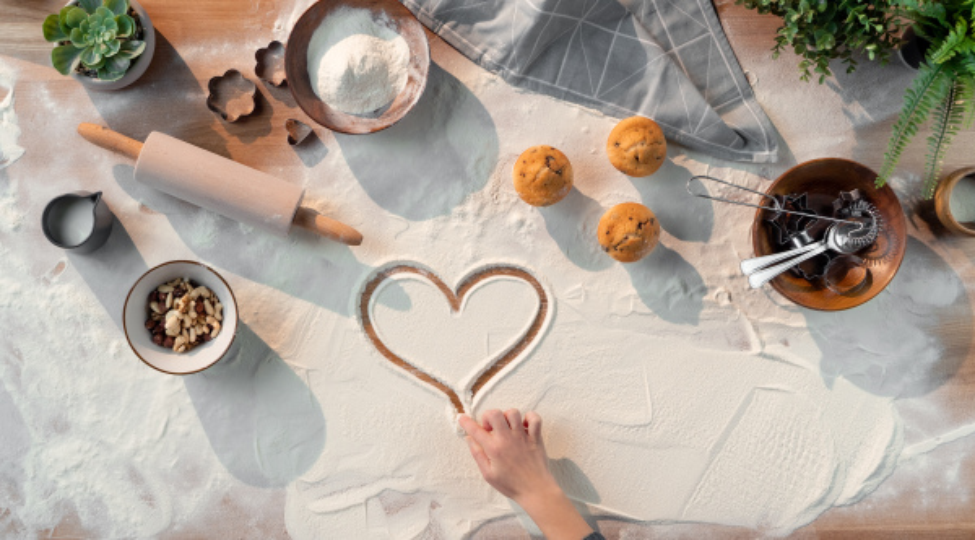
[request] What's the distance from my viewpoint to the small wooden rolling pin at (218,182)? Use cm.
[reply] 74.2 cm.
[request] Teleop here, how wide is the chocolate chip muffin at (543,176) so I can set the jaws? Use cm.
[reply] About 6.6 cm across.
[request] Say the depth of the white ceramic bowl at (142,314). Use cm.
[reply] 75.4 cm from the camera.
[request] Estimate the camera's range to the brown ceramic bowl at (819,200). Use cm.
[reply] Looks like 76.7 cm.
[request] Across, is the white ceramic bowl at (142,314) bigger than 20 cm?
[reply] no
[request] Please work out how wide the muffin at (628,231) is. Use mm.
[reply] Probably around 67 mm.
